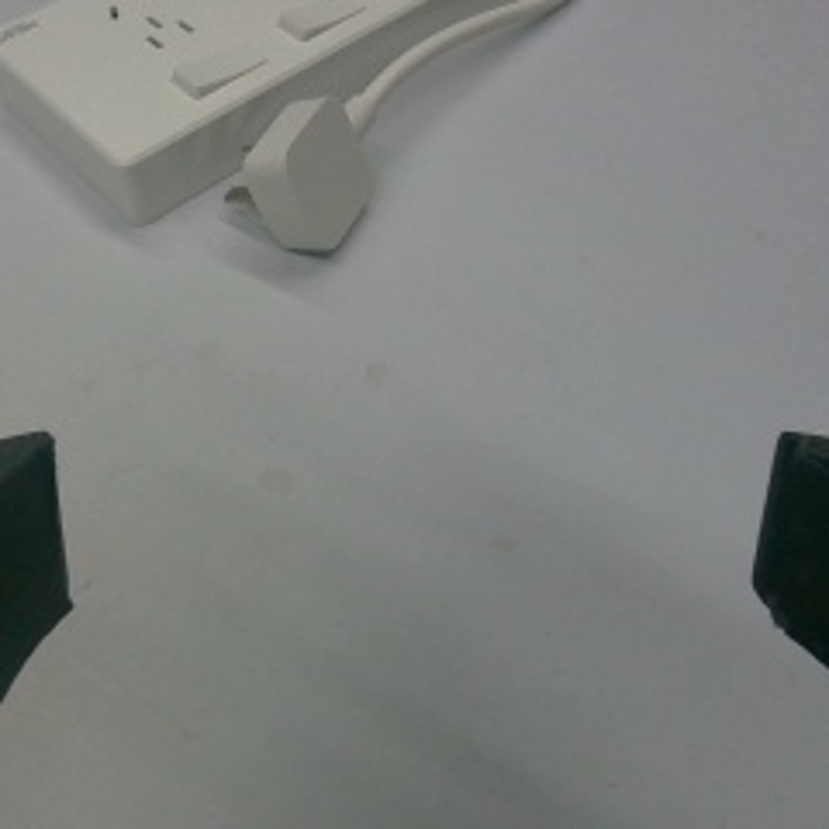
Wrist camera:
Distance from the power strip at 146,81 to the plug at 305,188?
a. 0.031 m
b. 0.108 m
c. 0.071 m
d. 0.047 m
c

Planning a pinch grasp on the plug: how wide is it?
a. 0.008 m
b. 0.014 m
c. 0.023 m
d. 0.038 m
d

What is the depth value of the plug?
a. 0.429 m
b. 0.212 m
b

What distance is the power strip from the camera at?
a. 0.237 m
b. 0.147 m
a

